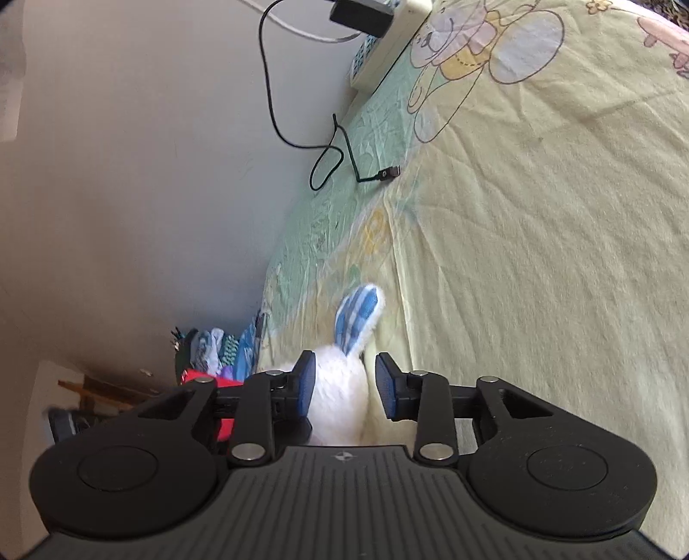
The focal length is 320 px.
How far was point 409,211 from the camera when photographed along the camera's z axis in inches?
8.90

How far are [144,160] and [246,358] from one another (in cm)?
55.4

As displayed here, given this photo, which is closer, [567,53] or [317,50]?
[567,53]

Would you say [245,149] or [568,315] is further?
[245,149]

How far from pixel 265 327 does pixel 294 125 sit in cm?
38.0

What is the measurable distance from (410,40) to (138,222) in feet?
2.38

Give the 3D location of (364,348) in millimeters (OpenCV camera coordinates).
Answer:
(13, 50, 229)

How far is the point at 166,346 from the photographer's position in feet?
4.39

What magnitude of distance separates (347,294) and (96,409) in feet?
11.30

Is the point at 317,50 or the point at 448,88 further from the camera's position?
the point at 317,50

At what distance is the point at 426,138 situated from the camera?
226 millimetres

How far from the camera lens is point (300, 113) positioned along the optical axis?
487mm

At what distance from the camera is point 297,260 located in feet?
1.71

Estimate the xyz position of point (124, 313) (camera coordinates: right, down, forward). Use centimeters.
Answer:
(-90.2, 13.9, 108.3)

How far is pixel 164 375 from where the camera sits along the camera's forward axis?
175.7cm

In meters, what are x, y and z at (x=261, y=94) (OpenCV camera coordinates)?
(-0.138, -0.304, 0.453)

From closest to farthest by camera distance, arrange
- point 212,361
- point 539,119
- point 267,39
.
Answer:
point 539,119 < point 267,39 < point 212,361

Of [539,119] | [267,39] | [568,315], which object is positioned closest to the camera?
[568,315]

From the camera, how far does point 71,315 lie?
111.9 cm

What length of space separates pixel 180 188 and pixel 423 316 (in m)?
0.62

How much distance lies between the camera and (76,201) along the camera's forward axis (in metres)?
0.60

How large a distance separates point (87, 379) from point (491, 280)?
322.8cm

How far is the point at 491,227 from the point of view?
0.14m
